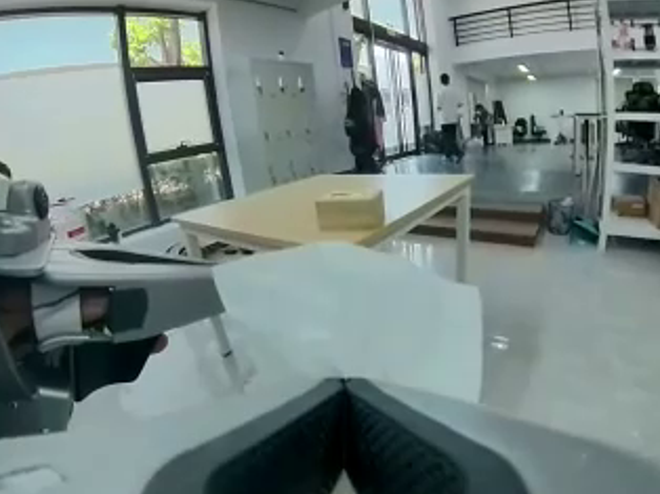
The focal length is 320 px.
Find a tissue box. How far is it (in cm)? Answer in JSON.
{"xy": [337, 209], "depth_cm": 80.7}
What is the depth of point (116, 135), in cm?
243.3
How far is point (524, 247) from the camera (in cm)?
230.7
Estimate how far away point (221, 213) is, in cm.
125.9
